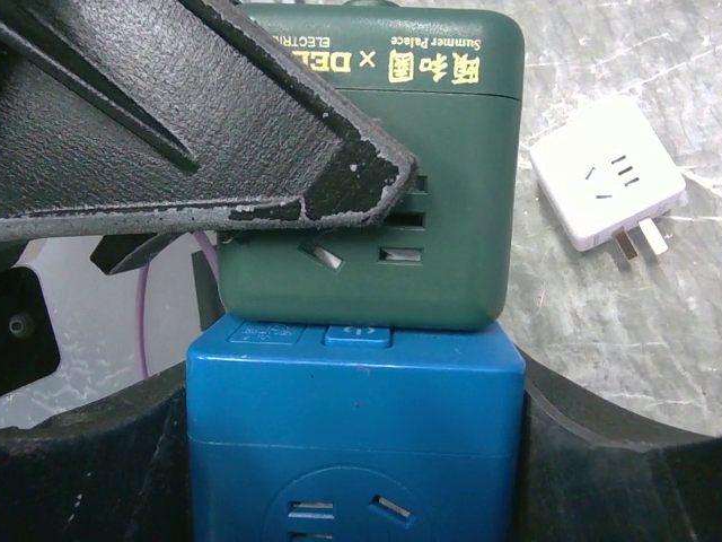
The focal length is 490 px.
What is the depth value of the point at <318, 211> (cm)? No need to be exact.
=> Approx. 8 centimetres
What is the depth value of the point at <158, 381> (cm)? No need to be exact.
=> Approx. 10 centimetres
What is the depth value of the point at <718, 298> (cm)? No need to be exact.
=> Approx. 26 centimetres
What is the depth value of the point at <392, 89> (cm)? No need to be exact.
=> Approx. 9 centimetres
What is the depth value of the point at <337, 447> (cm)? No need to be exact.
=> Approx. 9 centimetres
